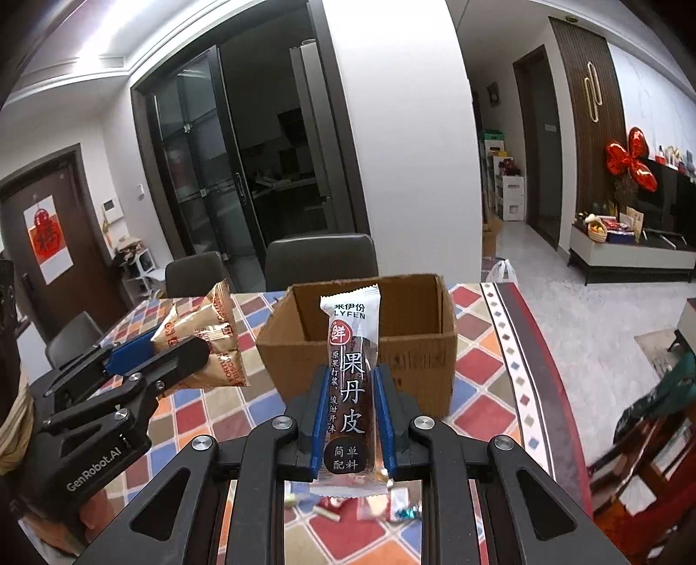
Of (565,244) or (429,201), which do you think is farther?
(565,244)

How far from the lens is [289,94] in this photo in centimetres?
261.4

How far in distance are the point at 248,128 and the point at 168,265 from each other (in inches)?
119.19

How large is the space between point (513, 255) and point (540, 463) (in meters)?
2.38

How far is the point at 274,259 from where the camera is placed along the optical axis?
81.1cm

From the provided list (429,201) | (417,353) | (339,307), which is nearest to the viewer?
(339,307)

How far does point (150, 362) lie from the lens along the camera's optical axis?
9.8 centimetres

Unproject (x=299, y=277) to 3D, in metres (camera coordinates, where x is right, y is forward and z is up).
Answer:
(-0.157, 0.793, 0.066)

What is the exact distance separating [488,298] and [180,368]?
57.6cm

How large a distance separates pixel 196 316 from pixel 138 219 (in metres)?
2.32

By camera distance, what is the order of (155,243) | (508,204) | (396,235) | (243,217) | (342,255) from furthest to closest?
(508,204)
(155,243)
(243,217)
(396,235)
(342,255)

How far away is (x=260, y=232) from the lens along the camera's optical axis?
1610 millimetres

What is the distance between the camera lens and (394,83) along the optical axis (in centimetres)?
91.9

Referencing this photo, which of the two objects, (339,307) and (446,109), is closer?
(339,307)

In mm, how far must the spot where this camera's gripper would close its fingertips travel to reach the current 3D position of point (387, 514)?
226

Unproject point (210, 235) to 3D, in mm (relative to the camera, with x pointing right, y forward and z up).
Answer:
(-1025, 1711, 464)

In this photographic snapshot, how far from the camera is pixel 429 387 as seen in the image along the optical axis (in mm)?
288

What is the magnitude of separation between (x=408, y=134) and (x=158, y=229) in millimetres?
1868

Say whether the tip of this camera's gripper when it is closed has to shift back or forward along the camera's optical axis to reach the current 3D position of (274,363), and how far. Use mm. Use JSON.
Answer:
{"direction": "forward", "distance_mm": 179}

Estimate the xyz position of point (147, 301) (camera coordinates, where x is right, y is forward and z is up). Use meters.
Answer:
(-0.908, 0.938, -0.010)

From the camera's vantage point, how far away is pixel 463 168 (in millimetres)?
1086

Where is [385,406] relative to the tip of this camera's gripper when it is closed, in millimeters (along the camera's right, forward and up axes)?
(10, -45, 1)

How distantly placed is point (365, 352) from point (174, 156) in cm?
208.7

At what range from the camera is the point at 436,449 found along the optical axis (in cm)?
6.4

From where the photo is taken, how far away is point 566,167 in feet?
5.13

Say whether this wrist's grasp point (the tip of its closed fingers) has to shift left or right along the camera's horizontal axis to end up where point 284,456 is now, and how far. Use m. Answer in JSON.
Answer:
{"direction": "left", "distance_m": 0.021}

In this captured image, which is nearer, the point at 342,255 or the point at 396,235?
the point at 342,255
